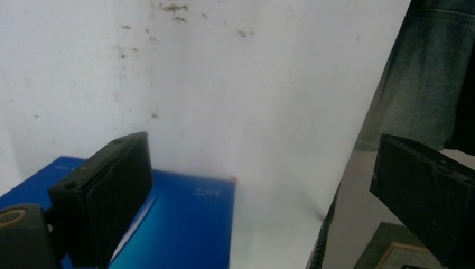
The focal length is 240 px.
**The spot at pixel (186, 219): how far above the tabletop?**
78 millimetres

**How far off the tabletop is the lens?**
282 millimetres

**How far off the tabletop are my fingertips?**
182 millimetres

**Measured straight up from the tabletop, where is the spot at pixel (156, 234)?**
104 millimetres

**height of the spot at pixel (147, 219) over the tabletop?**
87 millimetres

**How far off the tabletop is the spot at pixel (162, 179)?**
16 millimetres

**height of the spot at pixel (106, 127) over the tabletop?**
0 millimetres

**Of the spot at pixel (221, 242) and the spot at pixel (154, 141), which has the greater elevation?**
The spot at pixel (221, 242)

